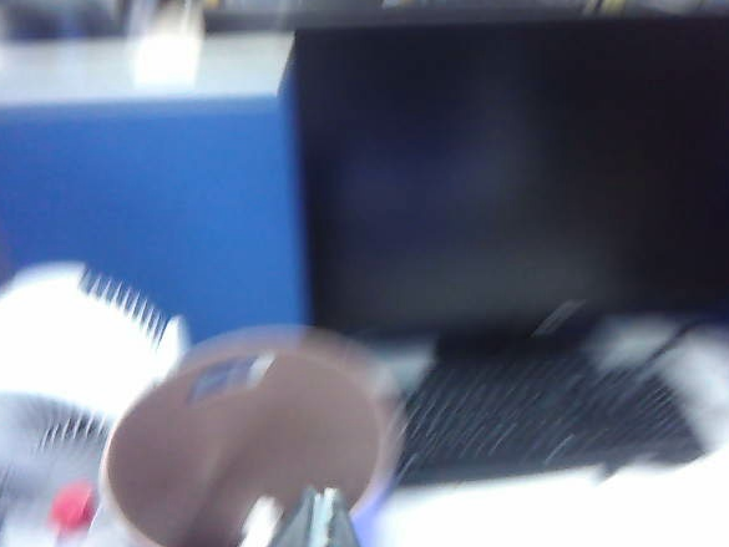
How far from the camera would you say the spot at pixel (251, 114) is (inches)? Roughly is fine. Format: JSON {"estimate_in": 26}
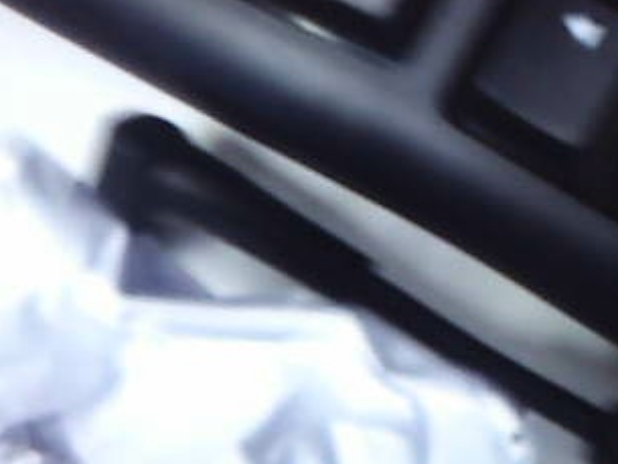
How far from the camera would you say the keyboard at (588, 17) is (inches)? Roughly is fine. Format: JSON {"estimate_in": 4}
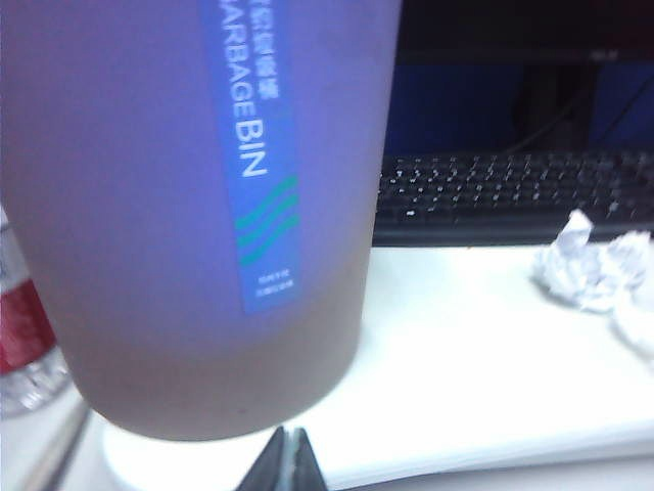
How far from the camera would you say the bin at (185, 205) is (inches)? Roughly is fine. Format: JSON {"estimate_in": 6}
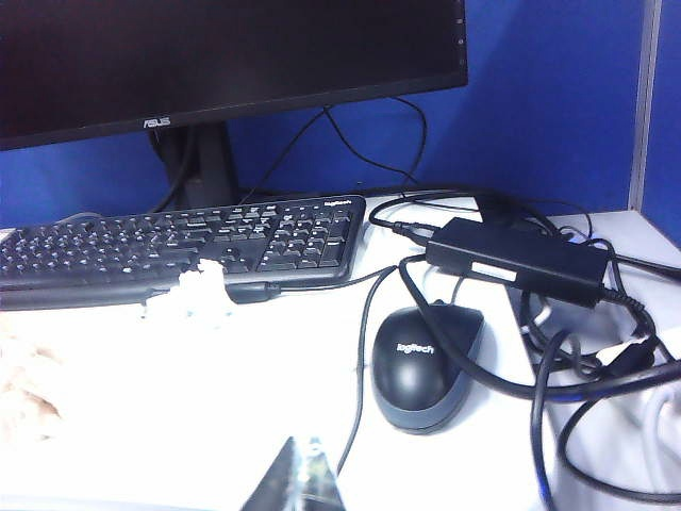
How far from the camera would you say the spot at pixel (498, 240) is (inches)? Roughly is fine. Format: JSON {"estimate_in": 16}
